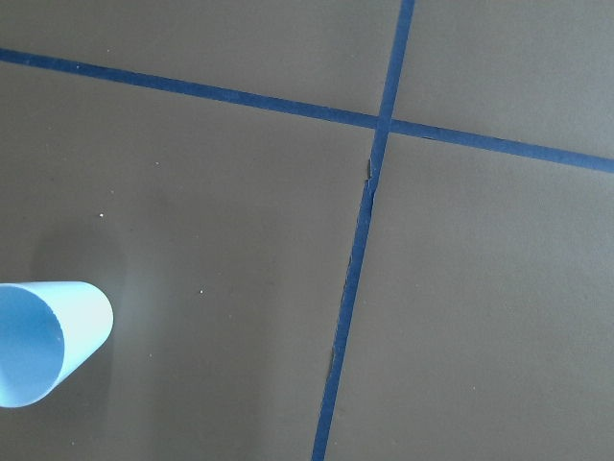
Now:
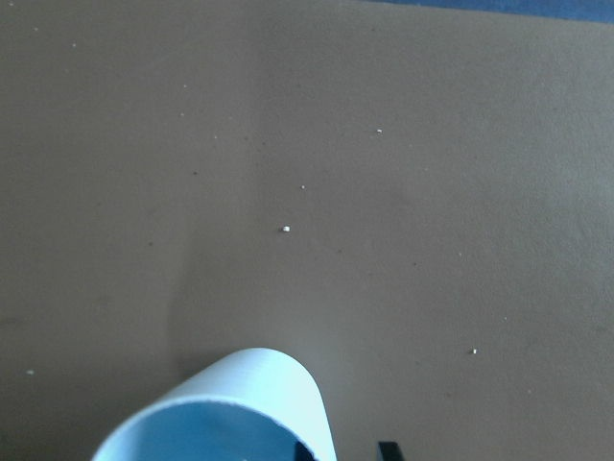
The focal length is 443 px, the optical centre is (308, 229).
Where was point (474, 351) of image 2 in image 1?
[201, 291]
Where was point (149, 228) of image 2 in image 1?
[24, 208]
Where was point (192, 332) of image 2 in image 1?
[44, 270]
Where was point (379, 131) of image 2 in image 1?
[157, 163]
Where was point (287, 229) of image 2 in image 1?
[102, 215]
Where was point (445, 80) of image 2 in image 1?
[195, 138]
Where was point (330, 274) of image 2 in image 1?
[124, 242]
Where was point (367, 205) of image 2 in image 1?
[148, 204]
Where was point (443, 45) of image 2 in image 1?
[195, 118]
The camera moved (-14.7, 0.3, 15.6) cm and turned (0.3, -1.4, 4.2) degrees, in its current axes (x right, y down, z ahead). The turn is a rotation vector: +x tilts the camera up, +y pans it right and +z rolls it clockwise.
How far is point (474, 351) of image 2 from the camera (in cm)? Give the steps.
Same point in image 1: (201, 291)
Lens distortion: small
With the camera's turn undone = (201, 291) rotated by (-0.3, 1.4, -4.2) degrees = (217, 300)
Parallax in x = 217 - 474 = -257 px
Pixels from centre = 217 - 308 = -91 px
Depth = (focal length * move right - pixels from centre * move ahead) / parallax = (443 * (-14.7) - (-91) * 15.6) / (-257) = (-6512.1 - (-1419.6)) / (-257) = -5092.5 / (-257) = 19.8 cm
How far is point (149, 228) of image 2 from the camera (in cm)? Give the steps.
Same point in image 1: (24, 208)
Lens distortion: small
With the camera's turn undone = (24, 208) rotated by (-0.3, 1.4, -4.2) degrees = (38, 231)
Parallax in x = 38 - 149 = -111 px
Pixels from centre = 38 - 308 = -270 px
Depth = (focal length * move right - pixels from centre * move ahead) / parallax = (443 * (-14.7) - (-270) * 15.6) / (-111) = (-6512.1 - (-4212)) / (-111) = -2300.1 / (-111) = 20.7 cm
